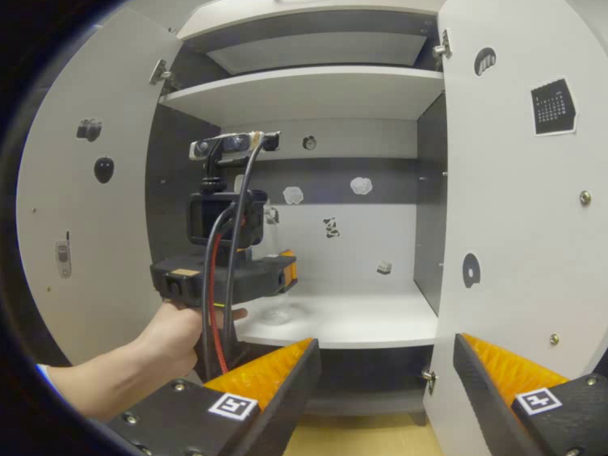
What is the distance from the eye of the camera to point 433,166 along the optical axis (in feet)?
1.34

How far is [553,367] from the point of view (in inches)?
3.12

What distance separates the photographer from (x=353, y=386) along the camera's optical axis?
1.574ft

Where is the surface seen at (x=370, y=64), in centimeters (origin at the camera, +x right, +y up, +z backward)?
(13.2, 48.8, -53.3)

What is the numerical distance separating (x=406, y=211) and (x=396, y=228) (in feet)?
0.17

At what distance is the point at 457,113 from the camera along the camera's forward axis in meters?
0.25

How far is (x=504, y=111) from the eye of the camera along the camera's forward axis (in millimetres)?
148

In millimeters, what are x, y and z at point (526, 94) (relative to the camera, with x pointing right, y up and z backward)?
(151, 119, -112)

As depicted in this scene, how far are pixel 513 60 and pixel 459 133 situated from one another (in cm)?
14.0

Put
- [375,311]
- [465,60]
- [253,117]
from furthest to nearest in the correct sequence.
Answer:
[253,117] > [375,311] > [465,60]

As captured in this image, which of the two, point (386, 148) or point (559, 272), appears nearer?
point (559, 272)

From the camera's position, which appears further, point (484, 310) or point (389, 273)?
point (389, 273)

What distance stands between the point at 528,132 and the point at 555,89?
0.05 metres

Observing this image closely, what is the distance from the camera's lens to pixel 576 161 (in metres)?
0.08

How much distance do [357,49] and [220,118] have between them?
1.187ft

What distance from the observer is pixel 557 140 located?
0.296ft

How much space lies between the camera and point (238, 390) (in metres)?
0.09

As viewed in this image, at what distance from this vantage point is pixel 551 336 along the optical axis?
0.296 ft

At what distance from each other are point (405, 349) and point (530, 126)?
0.66 meters

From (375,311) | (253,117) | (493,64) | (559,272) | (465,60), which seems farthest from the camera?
(253,117)

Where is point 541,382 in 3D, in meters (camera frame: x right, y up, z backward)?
(0.089, -0.075, -0.052)

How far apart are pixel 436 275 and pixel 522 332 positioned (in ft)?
0.91
